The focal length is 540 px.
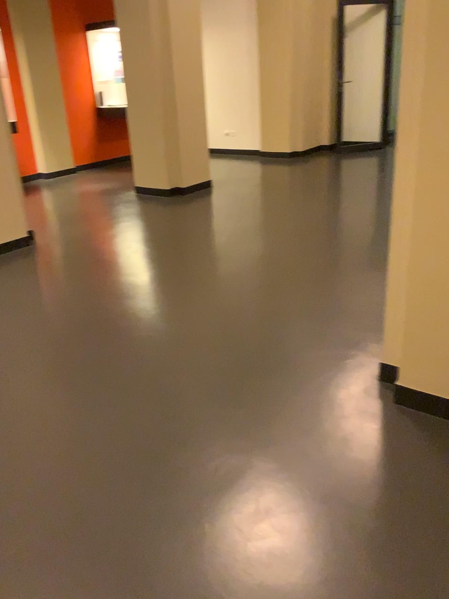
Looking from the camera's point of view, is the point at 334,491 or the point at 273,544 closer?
the point at 273,544

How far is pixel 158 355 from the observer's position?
2855mm

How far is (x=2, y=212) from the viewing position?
4.57m

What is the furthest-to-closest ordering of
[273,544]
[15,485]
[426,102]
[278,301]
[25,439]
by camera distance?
[278,301] > [25,439] > [15,485] > [426,102] > [273,544]

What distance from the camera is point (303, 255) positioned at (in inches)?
163

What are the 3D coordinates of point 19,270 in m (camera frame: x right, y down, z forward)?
(-1.59, -0.22, 4.20)

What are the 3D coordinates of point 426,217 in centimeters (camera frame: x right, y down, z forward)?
(73, -30, 198)

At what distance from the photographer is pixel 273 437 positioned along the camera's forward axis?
2185 millimetres

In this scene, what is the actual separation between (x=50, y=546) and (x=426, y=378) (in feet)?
5.00

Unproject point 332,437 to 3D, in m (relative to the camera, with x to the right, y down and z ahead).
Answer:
(0.42, 0.54, 2.16)

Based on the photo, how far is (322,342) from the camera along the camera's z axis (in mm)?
2870

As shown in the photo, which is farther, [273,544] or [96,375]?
[96,375]

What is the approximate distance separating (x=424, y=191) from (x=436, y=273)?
0.31 m

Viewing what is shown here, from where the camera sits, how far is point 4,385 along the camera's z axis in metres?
2.65

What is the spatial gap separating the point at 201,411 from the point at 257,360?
0.50 m

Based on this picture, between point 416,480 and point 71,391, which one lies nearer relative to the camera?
point 416,480

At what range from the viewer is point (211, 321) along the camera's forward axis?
3.19m

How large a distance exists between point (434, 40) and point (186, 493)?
1.77 meters

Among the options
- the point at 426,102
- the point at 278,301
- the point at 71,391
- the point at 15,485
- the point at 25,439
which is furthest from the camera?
the point at 278,301

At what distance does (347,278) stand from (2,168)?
9.69 ft

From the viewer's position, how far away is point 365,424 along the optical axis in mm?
2223

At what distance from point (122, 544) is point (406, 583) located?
0.85m

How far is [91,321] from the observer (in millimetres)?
3267
